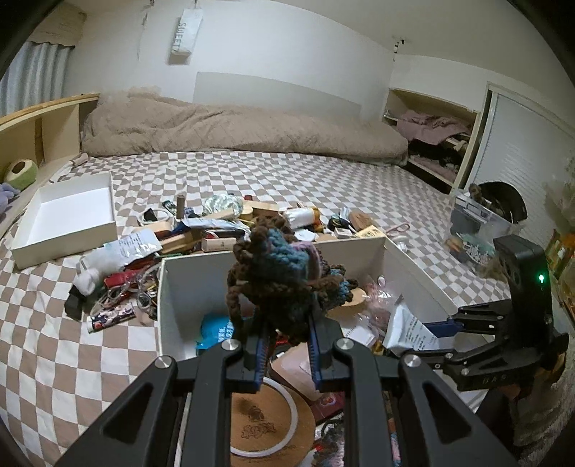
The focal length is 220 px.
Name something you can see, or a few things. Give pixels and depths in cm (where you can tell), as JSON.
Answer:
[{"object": "checkered bed", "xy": [288, 172], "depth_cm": 83.0}, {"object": "white lid", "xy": [68, 219]}, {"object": "round cork coaster", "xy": [266, 424], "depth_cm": 14.8}, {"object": "white box", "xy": [173, 305]}, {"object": "blue packet", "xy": [216, 331], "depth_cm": 22.3}, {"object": "silver sachet", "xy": [406, 331], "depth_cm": 18.2}]

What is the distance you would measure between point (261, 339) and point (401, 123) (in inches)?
70.46

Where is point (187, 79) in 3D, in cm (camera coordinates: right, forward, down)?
(-54.7, 88.1, -93.4)

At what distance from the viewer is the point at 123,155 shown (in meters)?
0.713

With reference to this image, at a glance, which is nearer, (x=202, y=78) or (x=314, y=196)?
(x=314, y=196)

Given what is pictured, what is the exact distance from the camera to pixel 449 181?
1.094 metres

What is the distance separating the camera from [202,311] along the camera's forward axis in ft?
0.817

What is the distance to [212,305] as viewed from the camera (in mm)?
251

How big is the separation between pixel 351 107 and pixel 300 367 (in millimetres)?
1688

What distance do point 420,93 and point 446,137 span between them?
40.0 cm

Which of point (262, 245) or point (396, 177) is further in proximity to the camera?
point (396, 177)

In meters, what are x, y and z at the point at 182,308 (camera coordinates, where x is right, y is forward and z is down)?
(-0.121, 0.233, 0.073)

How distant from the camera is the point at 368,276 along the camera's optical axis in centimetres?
32.9

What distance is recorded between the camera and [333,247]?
11.05 inches

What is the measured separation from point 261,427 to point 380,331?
19.9 cm

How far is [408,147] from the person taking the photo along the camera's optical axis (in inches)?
53.52

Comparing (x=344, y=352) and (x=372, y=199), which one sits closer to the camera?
(x=344, y=352)

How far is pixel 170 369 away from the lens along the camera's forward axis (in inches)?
2.40
